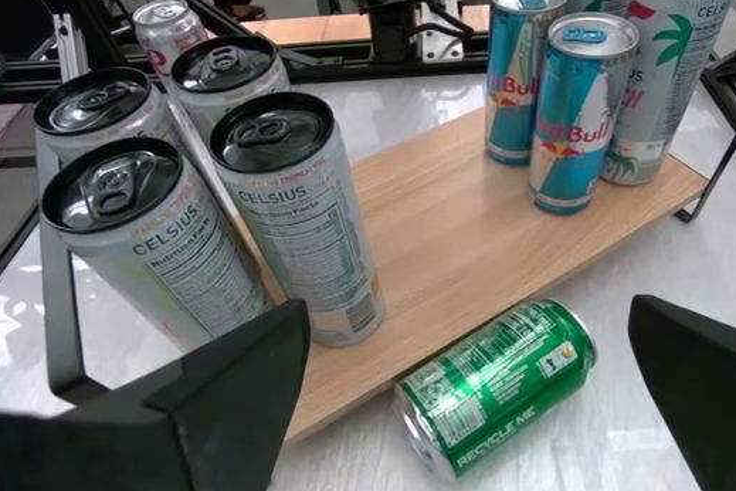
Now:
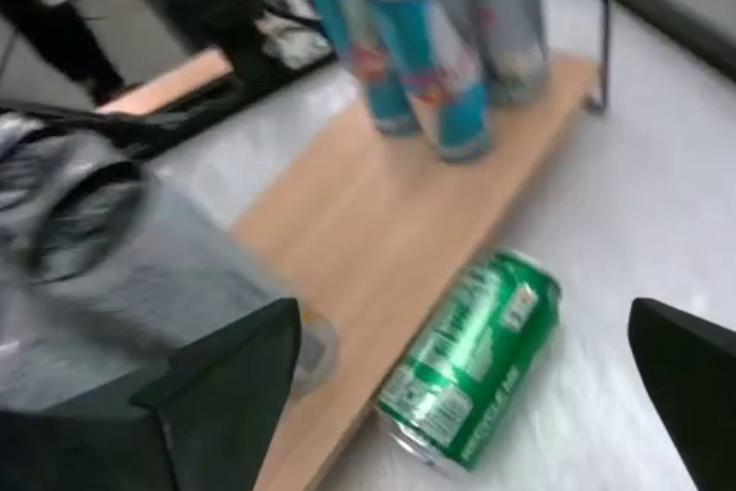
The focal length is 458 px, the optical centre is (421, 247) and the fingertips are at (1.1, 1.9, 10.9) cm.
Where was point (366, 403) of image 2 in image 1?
[390, 379]
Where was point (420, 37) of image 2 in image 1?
[574, 96]
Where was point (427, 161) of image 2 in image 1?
[520, 197]
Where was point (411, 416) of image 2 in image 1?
[430, 408]
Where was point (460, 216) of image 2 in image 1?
[530, 257]
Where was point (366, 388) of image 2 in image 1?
[396, 366]
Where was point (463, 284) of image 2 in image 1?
[514, 316]
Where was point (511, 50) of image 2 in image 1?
[640, 138]
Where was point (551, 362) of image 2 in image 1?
[557, 419]
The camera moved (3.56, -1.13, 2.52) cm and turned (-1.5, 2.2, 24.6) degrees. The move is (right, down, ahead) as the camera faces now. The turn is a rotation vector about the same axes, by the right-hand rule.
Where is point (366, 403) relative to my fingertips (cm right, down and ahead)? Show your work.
In image 1: (390, 379)
Lens distortion: small
Corrected for the turn = (390, 379) rotated by (1.5, -2.2, -24.6) degrees = (428, 371)
Shift in x = 428 - 366 = 62 px
Pixels from centre = 428 - 421 = 7 px
Depth = (focal length × move right - pixels from centre × move ahead) / shift = (458 × 3.56 - 7 × 2.52) / 62 = (1630.48 - 17.64) / 62 = 1612.84 / 62 = 26.0 cm
Right of the camera = (x - centre x) × depth / focal length = (366 - 421) × 26.0 / 458 = -3.1 cm
Down from the camera = (y - centre y) × depth / focal length = (403 - 247) × 26.0 / 458 = 8.9 cm
From the fingertips = (right, down, depth) - fingertips = (-3.1, 8.9, 26.0) - (1.1, 1.9, 10.9) = (-4.2, 7.0, 15.1) cm
Between the fingers? no
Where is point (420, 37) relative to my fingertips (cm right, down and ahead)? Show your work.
In image 1: (574, 96)
Lens distortion: small
Corrected for the turn = (574, 96) rotated by (1.5, -2.2, -24.6) degrees = (478, 38)
Shift in x = 478 - 420 = 58 px
Pixels from centre = 478 - 421 = 57 px
Depth = (focal length × move right - pixels from centre × move ahead) / shift = (458 × 3.56 - 57 × 2.52) / 58 = (1630.48 - 143.64) / 58 = 1486.84 / 58 = 25.6 cm
Right of the camera = (x - centre x) × depth / focal length = (420 - 421) × 25.6 / 458 = -0.1 cm
Down from the camera = (y - centre y) × depth / focal length = (37 - 247) × 25.6 / 458 = -11.7 cm
From the fingertips = (right, down, depth) - fingertips = (-0.1, -11.7, 25.6) - (1.1, 1.9, 10.9) = (-1.2, -13.6, 14.7) cm
Between the fingers? no
